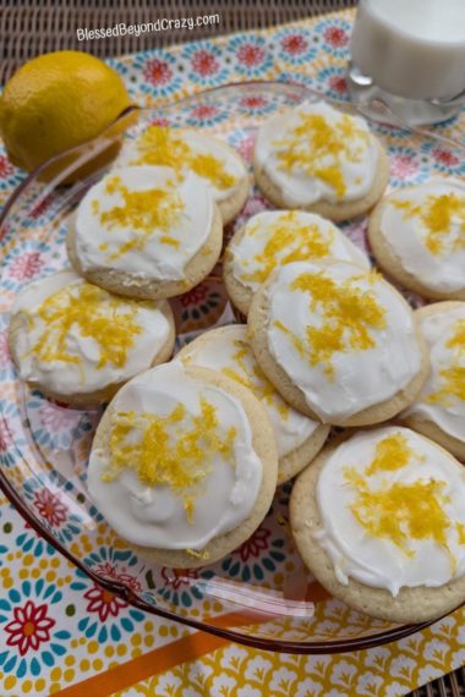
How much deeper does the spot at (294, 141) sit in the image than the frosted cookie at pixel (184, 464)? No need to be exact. Seen from the camera, the spot at (294, 141) lies further off than the frosted cookie at pixel (184, 464) by about 9cm.
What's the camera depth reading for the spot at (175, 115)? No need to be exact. Along the camera's viewing axis, the spot at (175, 115) is 42cm out.
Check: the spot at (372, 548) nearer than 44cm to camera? Yes.
